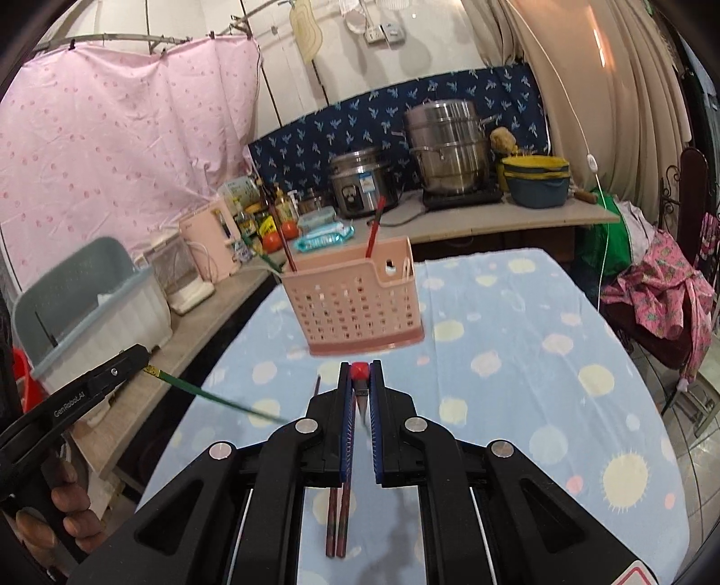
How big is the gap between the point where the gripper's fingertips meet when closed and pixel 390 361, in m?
0.266

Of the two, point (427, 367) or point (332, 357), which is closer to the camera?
point (427, 367)

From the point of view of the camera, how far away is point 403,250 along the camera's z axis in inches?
15.81

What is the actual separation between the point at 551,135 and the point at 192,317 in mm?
1423

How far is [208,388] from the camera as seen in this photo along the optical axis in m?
0.432

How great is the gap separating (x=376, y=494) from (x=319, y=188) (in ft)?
4.510

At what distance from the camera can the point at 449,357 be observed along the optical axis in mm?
361

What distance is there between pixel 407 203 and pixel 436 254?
39.1cm

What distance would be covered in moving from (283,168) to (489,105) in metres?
1.048

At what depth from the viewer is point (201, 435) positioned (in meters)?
0.339

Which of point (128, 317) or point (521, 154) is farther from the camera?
point (521, 154)

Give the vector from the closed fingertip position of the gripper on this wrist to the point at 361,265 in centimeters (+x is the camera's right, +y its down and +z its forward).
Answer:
(-0.2, -8.3, 22.2)

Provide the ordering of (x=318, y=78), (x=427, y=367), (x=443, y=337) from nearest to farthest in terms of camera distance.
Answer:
(x=427, y=367)
(x=443, y=337)
(x=318, y=78)

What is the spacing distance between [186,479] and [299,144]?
142.9 cm

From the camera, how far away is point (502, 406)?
0.270 metres

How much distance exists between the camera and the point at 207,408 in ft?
1.274

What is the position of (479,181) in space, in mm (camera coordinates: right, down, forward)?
(400, -411, 822)

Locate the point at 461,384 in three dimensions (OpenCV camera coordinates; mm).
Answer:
(122, 100, 317)

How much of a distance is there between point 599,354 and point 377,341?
32.9cm

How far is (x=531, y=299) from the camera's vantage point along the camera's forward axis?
41.3 cm

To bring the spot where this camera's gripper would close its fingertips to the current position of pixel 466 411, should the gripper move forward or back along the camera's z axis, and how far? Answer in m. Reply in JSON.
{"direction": "forward", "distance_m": 0.152}

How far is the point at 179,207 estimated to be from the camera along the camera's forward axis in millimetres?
853

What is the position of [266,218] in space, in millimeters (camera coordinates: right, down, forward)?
(-425, -373, 1149)

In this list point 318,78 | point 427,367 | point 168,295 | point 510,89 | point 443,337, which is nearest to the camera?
point 427,367

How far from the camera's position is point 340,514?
0.708ft

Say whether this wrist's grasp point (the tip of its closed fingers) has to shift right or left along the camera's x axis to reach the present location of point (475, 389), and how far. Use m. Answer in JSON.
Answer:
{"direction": "right", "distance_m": 0.135}

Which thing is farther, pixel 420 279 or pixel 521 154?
pixel 521 154
